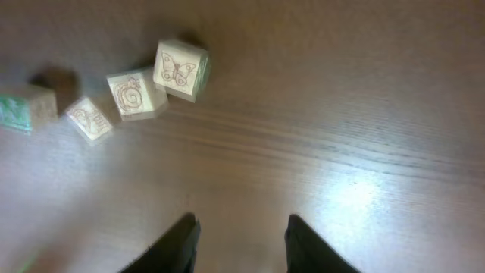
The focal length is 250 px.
Fingertips: closer than 100 millimetres to the cube located at (x=27, y=101)?
No.

